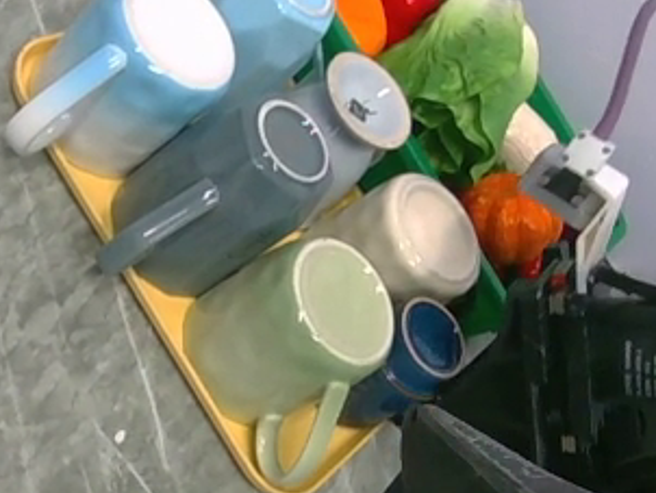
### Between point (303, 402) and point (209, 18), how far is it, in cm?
About 21.4 centimeters.

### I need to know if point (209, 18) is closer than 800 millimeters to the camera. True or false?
True

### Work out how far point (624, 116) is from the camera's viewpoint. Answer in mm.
Depth: 815 millimeters.

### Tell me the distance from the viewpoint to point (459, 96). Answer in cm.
About 61.1 centimeters.

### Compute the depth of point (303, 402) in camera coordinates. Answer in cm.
Maybe 45.8 centimeters.

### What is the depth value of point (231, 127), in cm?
42.5 centimeters or so.

